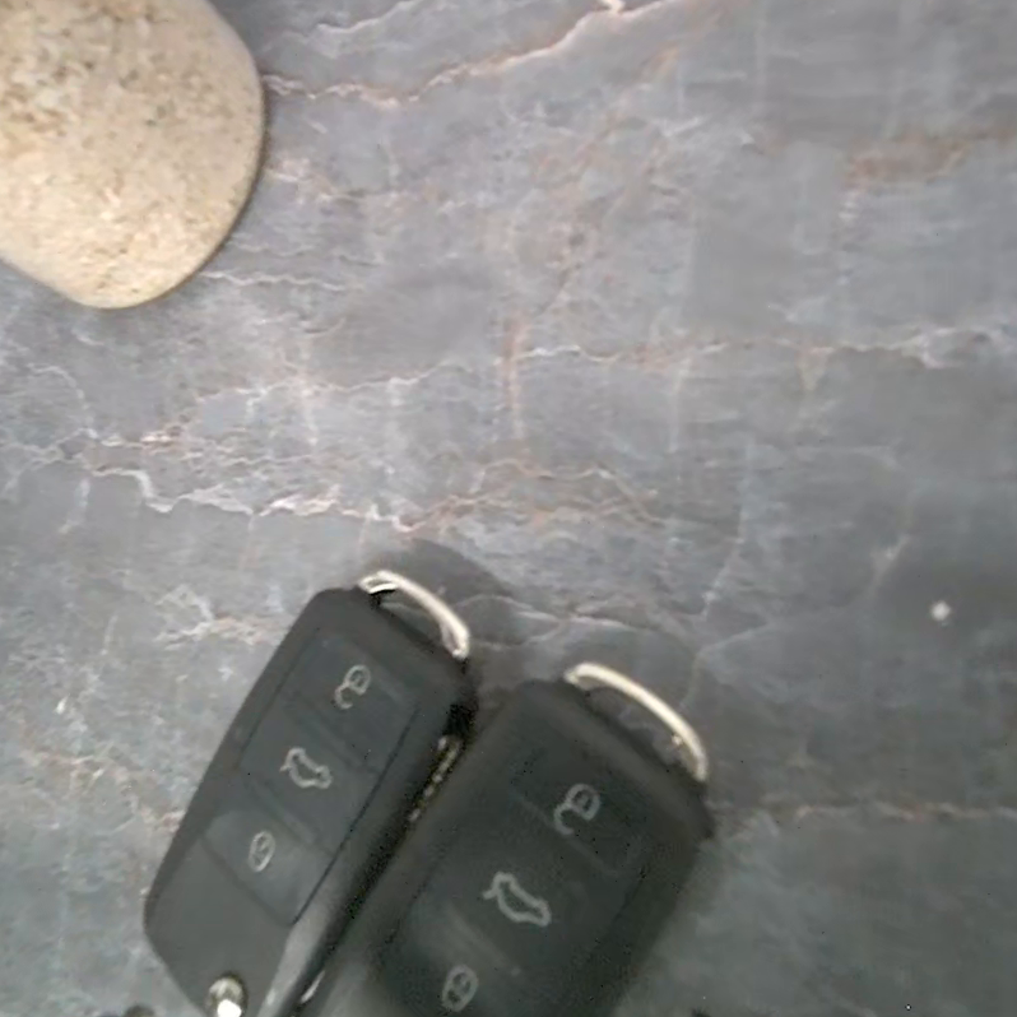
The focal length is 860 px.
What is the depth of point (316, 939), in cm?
12.3
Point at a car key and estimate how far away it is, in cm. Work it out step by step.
Location: (346, 729)
Opposite edges: (220, 748), (389, 851)
Size in the image = √((389 - 220)² + (851 - 748)²) = 198 px
Real size ≈ 3.1 cm
Depth = focal length × real size / size in the image = 860 × 3.1 / 198 = 13.5 cm
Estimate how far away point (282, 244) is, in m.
0.168
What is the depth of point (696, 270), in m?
0.132
